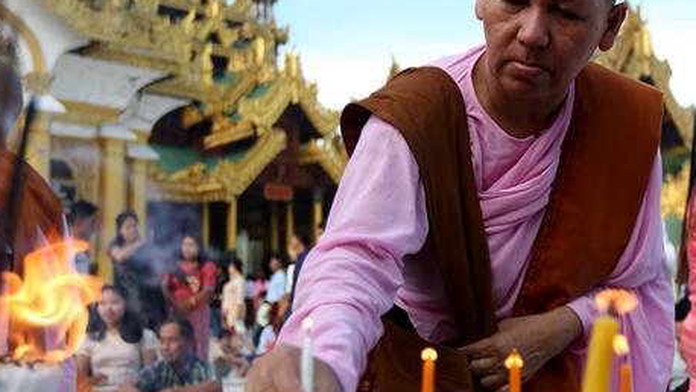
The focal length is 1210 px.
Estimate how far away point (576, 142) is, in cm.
156.7
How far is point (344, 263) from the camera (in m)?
1.26
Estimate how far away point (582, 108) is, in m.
1.59
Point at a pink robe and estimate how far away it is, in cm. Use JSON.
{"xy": [512, 224], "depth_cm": 151.0}
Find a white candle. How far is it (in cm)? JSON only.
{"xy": [307, 386], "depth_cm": 100.1}
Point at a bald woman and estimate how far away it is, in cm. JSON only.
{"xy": [487, 219], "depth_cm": 149.7}
